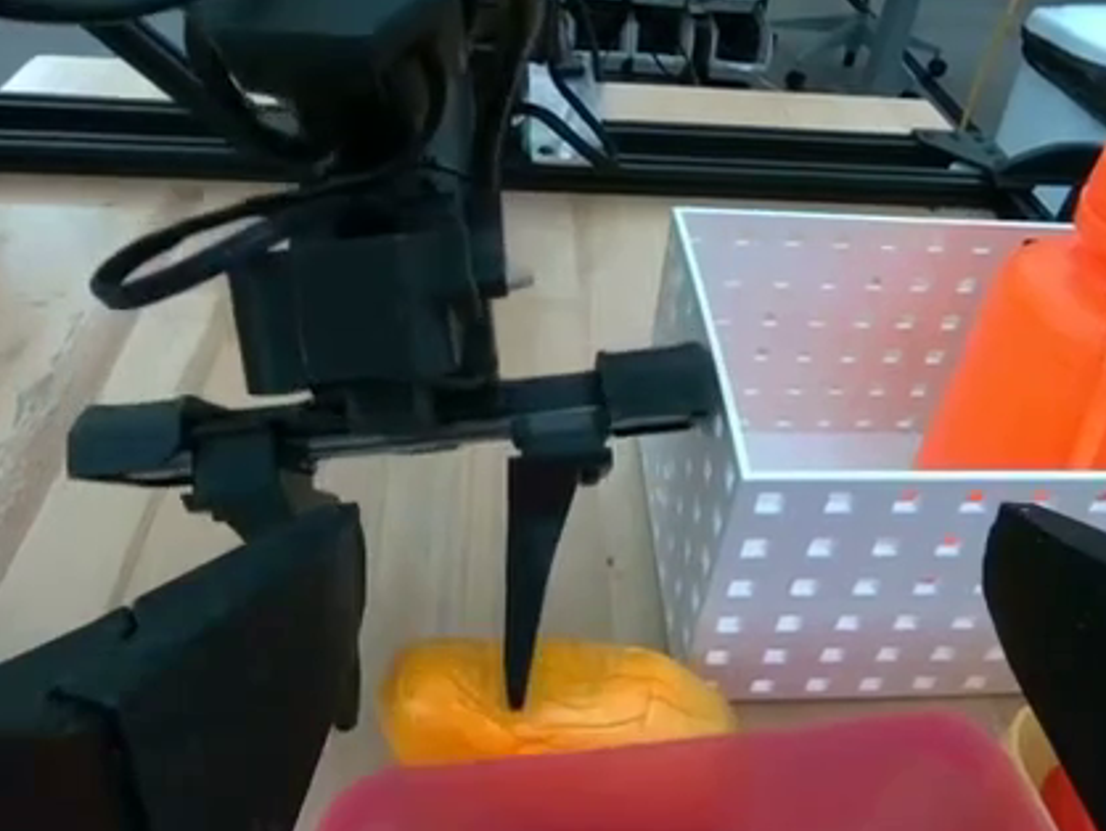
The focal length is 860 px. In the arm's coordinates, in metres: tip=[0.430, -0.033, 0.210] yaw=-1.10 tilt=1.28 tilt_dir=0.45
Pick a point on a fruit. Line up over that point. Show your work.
Fruit: pixel (625, 697)
Where the gripper would land: below the image
Offset right in the image ≈ 0.010 m
Offset up in the image ≈ 0.071 m
Image right, in the arm's axes = (cos(yaw), sin(yaw)) = (cos(-1.10), sin(-1.10)) = (0.454, -0.891)
Image up, in the arm's axes = (-sin(yaw), cos(yaw)) = (0.891, 0.454)
Move = offset right × image right + offset up × image up = 0.010 × (0.454, -0.891) + 0.071 × (0.891, 0.454) = (0.068, 0.023) m
Target = tip + move = (0.430, -0.033) + (0.068, 0.023) = (0.498, -0.010) m
Length of the move = √(0.068² + 0.023²) = 0.072 m
Lined up already (within 0.02 m)? 0.072 ≥ 0.02, so no
